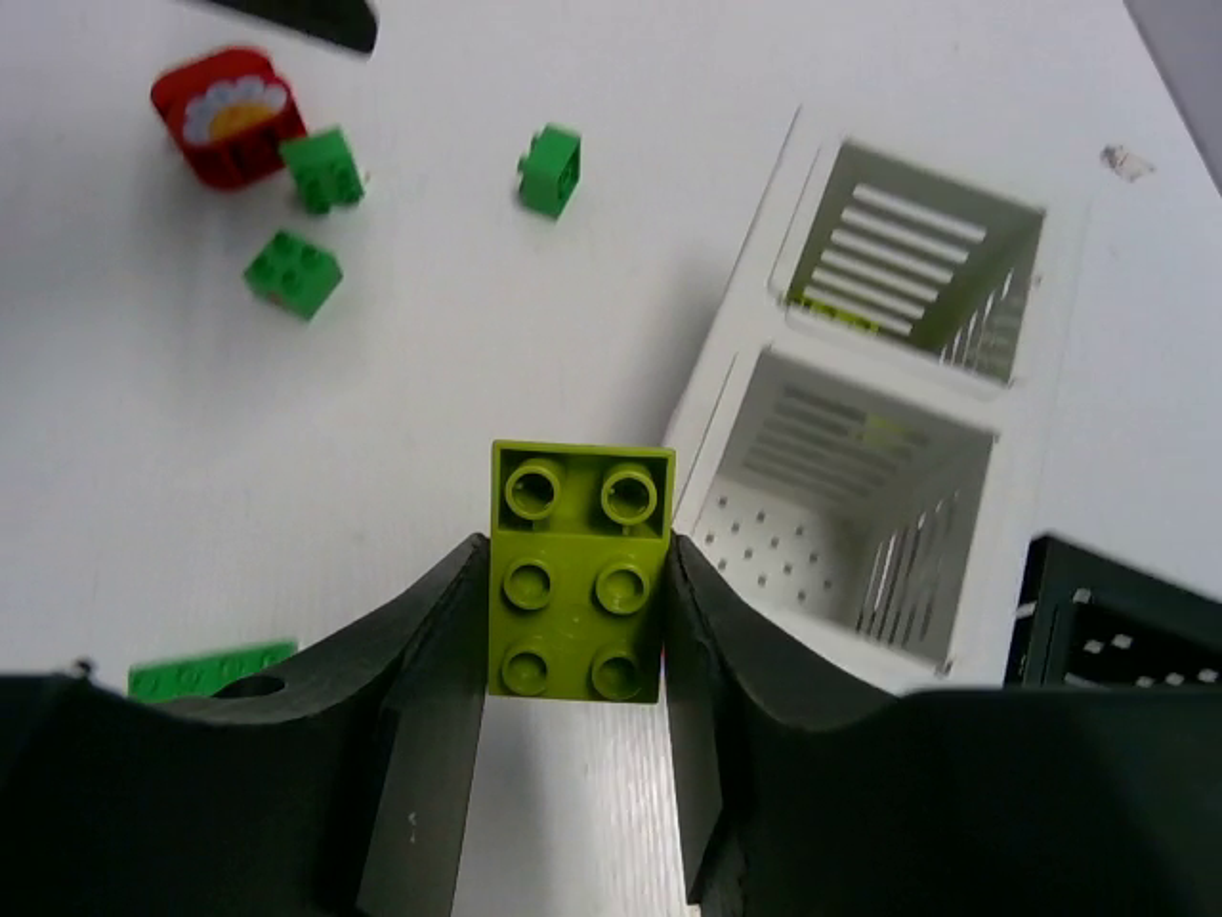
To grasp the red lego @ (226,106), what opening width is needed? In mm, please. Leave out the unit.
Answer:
62
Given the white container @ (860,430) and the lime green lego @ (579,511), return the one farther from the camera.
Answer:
white container
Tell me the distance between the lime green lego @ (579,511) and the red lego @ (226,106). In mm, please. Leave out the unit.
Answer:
354
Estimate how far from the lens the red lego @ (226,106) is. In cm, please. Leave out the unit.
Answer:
37.3
